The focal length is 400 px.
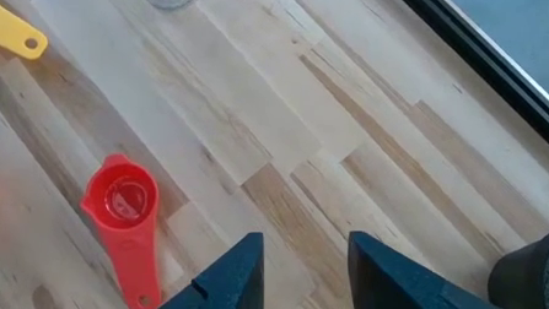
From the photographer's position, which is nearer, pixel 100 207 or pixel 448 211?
pixel 100 207

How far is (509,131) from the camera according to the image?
1.360ft

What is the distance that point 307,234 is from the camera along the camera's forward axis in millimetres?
371

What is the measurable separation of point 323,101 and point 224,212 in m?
0.152

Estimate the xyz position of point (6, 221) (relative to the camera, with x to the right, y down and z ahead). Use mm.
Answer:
(-246, 62, 359)

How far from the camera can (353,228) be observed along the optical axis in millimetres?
375

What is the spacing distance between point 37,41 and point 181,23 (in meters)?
0.139

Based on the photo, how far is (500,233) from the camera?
0.381 metres

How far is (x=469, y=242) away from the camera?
377mm

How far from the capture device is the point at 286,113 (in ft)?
1.337

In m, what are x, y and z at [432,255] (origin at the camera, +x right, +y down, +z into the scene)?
(0.150, 0.096, 0.371)

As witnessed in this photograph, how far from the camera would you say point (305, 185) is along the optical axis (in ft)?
1.265

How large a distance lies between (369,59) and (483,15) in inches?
52.38

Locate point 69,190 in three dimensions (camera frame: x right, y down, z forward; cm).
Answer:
(-19.3, 3.4, 37.1)

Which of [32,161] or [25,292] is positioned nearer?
[25,292]

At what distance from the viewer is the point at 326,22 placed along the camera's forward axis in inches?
17.42

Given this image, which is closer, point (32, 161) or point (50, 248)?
point (50, 248)

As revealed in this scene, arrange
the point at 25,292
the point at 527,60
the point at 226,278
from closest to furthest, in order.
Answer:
1. the point at 226,278
2. the point at 25,292
3. the point at 527,60

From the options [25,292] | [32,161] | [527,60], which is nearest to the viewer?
[25,292]

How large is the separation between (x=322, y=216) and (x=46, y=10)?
0.360 meters

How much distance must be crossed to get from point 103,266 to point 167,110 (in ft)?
0.524

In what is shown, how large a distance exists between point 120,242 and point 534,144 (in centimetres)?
41.8

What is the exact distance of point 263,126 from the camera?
402mm
